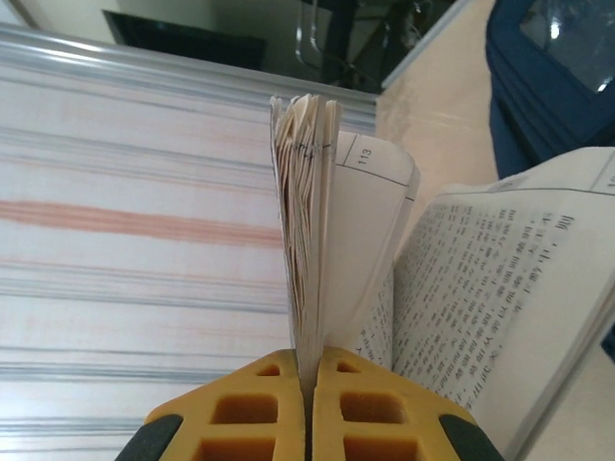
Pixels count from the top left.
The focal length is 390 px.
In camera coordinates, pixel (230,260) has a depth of 603 mm.
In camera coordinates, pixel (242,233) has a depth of 609 mm.
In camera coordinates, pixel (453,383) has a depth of 135 mm.
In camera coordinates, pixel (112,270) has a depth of 566 mm.
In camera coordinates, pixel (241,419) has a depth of 73 mm.
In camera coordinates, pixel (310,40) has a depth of 2585 mm.
